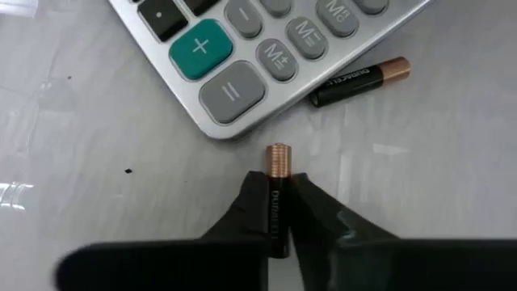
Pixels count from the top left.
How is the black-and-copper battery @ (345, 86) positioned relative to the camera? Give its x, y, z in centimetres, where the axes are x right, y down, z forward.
(3.5, -2.4, 10.7)
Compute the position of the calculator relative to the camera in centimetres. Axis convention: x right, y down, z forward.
(-0.5, -3.4, 9.7)
